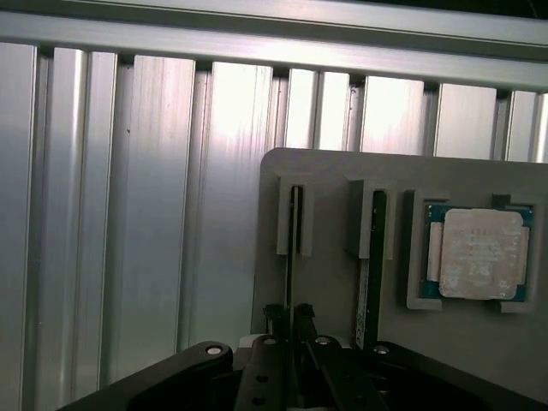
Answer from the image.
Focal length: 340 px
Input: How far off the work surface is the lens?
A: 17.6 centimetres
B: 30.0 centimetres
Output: A
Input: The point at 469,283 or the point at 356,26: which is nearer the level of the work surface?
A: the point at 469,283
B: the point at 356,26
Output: B
